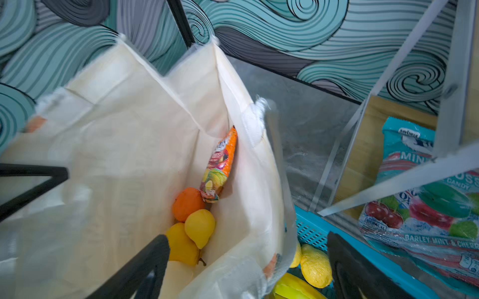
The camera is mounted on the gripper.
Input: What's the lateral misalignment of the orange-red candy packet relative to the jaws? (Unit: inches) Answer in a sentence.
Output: Laterally, the orange-red candy packet lies away from the gripper tips by 1.9 inches to the left.
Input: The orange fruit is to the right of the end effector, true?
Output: no
